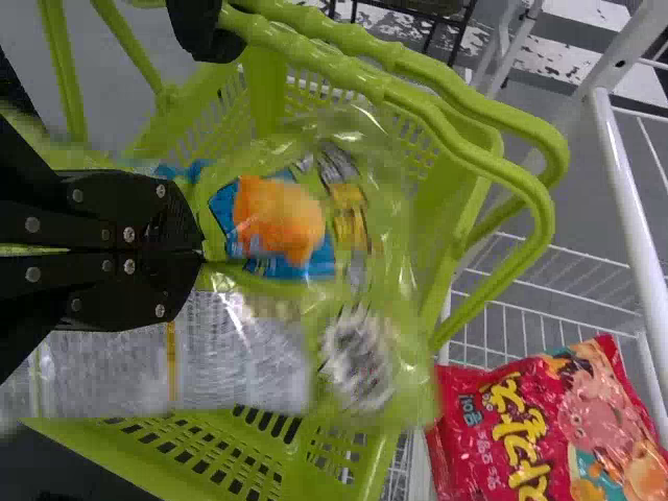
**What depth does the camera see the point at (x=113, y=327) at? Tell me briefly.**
Looks like 12.2 centimetres.

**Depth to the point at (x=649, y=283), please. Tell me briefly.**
I'd say 18.5 centimetres.

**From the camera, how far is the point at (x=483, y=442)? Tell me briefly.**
Roughly 36.0 centimetres from the viewpoint.

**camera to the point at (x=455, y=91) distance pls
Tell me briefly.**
About 17.3 centimetres from the camera.

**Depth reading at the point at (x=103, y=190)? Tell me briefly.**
12.0 centimetres, roughly.

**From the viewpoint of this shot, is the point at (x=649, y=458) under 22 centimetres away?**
No

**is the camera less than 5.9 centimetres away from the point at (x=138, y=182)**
No

